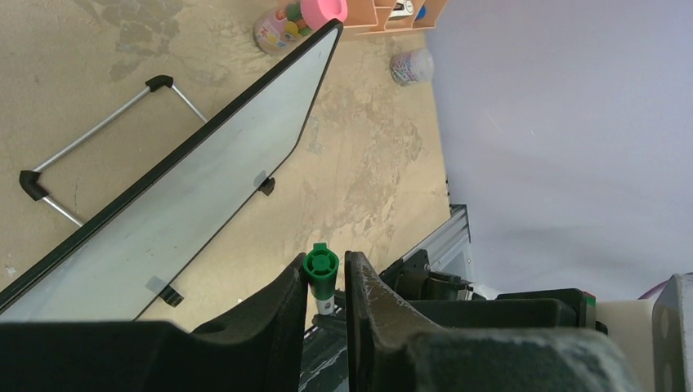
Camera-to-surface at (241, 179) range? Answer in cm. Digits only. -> 32.0
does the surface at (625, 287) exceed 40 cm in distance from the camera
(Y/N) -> Y
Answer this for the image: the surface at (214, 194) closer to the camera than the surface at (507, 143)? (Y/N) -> Y
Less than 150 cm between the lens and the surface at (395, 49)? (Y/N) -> Y
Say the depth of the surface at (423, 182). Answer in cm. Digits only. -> 71.8
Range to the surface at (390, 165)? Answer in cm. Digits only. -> 63.5
